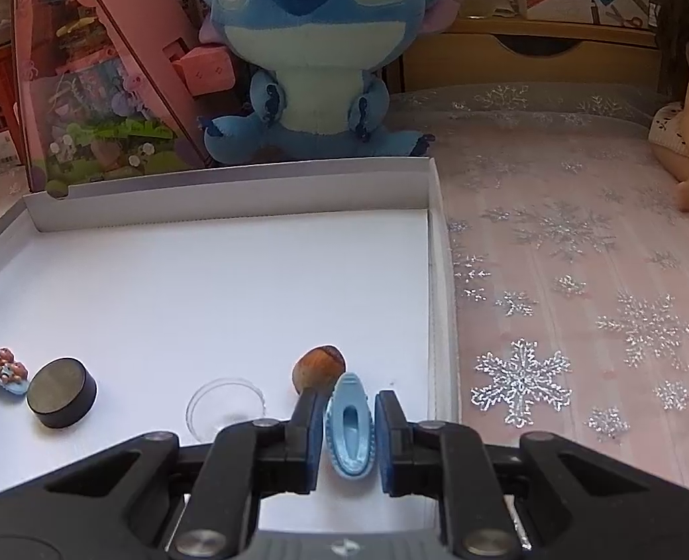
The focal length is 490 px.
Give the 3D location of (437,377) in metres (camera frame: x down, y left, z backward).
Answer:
(0.037, -0.035, -0.182)

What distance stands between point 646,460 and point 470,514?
0.438ft

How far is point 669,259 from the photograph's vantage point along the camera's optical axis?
0.761 ft

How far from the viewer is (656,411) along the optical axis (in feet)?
0.54

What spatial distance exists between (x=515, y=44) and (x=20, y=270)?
0.42 m

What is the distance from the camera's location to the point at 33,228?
327 millimetres

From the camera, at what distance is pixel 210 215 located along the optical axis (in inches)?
12.04

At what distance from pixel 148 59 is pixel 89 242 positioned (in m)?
0.14

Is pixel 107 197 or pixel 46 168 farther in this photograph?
pixel 46 168

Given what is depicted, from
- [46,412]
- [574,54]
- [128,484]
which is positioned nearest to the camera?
[128,484]

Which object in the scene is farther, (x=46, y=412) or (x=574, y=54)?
(x=574, y=54)

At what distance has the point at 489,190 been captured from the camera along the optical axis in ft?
1.00

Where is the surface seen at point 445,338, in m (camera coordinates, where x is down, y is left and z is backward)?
(0.021, -0.037, -0.178)

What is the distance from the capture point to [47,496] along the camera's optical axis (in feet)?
0.19

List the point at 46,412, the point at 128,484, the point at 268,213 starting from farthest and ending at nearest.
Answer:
the point at 268,213 > the point at 46,412 > the point at 128,484

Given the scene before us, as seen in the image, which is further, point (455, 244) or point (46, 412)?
point (455, 244)

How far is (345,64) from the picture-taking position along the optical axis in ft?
0.99

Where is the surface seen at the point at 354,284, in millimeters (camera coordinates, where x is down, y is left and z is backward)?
(2, -5, -242)

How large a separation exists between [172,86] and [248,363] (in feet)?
0.78

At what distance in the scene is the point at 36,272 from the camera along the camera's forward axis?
0.29m

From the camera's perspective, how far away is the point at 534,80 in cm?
37.2

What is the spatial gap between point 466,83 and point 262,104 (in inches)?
6.90

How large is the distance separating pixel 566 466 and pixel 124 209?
313 mm
